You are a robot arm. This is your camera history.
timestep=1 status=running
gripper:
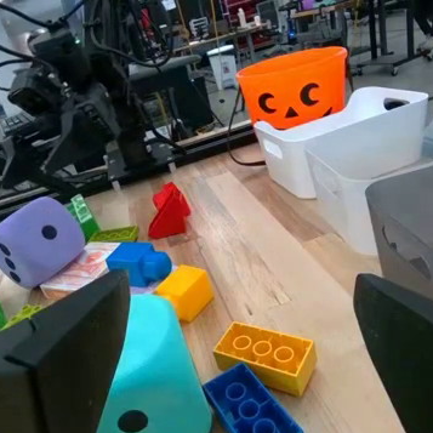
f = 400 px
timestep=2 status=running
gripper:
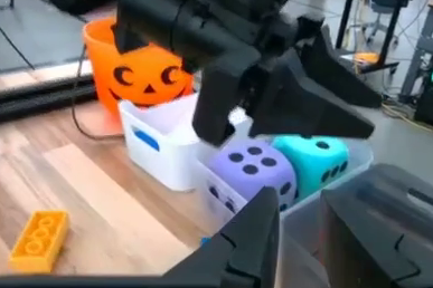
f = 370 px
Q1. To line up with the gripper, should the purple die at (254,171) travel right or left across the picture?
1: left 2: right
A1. 2

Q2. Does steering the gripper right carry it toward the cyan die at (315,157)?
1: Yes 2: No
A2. 1

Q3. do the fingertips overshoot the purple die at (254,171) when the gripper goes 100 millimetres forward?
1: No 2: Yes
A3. 1

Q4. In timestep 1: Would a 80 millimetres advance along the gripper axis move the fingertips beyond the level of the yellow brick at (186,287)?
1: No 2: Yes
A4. 1

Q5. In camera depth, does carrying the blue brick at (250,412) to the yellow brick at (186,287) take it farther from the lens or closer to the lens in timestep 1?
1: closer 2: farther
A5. 2

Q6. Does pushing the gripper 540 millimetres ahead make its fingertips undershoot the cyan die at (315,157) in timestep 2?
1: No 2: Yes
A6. 1

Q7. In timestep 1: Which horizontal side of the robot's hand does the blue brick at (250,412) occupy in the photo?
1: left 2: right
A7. 2

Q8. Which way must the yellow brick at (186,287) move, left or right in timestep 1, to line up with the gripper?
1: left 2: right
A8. 2

